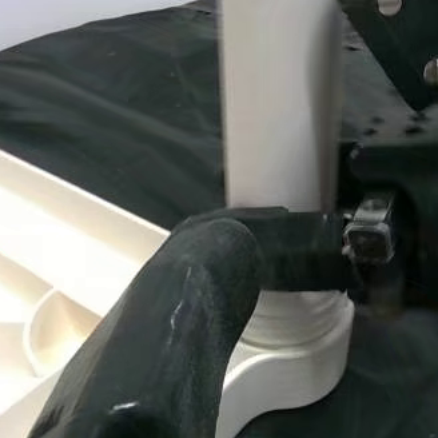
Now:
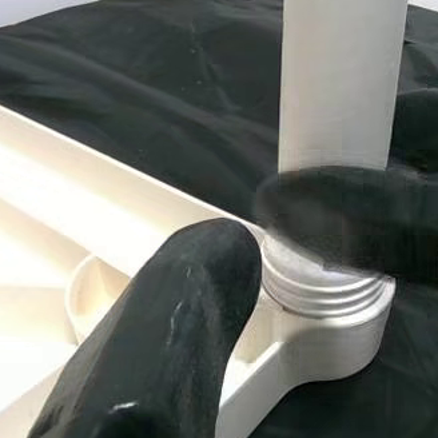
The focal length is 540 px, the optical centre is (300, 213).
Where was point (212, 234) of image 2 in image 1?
on the gripper
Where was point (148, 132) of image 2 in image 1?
[129, 155]
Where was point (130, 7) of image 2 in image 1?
[112, 31]
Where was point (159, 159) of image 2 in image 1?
[139, 181]
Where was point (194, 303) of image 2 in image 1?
on the gripper
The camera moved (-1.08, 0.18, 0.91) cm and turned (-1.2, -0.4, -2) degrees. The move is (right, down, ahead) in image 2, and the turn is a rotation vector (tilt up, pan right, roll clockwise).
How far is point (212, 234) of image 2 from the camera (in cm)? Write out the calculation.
In image 1: it moves with the camera, so can't triangulate
Estimated depth ≈ 9.2 cm
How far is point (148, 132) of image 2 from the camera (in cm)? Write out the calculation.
In image 1: (129, 155)
Lens distortion: small
Corrected for the turn = (129, 155) rotated by (1.2, 0.4, 2) degrees = (135, 138)
Shift in x = 135 - 148 = -13 px
Pixels from centre = 135 - 300 = -165 px
Depth = (focal length * move right - pixels from centre * move ahead) / shift = (540 * (-1.08) - (-165) * 0.91) / (-13) = (-583.2 - (-150.15)) / (-13) = -433.05 / (-13) = 33.3 cm
